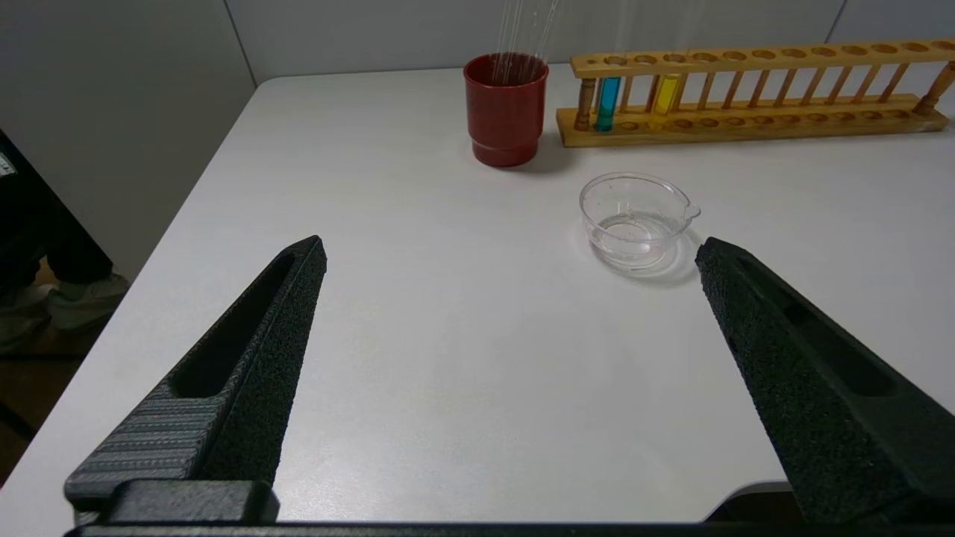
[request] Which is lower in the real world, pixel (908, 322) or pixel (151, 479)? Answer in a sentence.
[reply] The one that's lower is pixel (908, 322).
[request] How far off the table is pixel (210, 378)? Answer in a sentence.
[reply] Relative to the table, the height of pixel (210, 378) is 220 mm.
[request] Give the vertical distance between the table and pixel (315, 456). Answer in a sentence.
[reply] Pixel (315, 456) is 0 mm above the table.
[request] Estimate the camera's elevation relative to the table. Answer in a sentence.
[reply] The lens's height over the table is 288 mm.
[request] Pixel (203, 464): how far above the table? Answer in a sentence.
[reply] Measured up from the table, pixel (203, 464) is at 222 mm.
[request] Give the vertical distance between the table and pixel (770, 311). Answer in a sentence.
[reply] Relative to the table, the height of pixel (770, 311) is 210 mm.
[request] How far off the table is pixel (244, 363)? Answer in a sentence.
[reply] Measured up from the table, pixel (244, 363) is at 219 mm.
